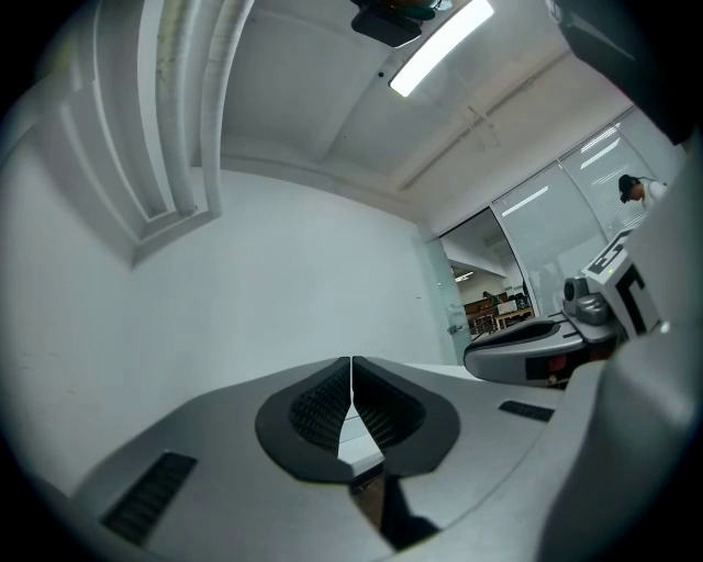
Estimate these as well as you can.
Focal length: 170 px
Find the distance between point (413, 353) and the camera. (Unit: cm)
130.2 cm.
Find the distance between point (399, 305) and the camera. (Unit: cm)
141.3 cm.
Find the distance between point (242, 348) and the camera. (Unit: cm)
74.4 cm.
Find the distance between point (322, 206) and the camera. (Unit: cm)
137.4 cm.
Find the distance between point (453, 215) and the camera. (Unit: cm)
200.6 cm.
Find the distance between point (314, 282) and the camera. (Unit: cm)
109.3 cm.
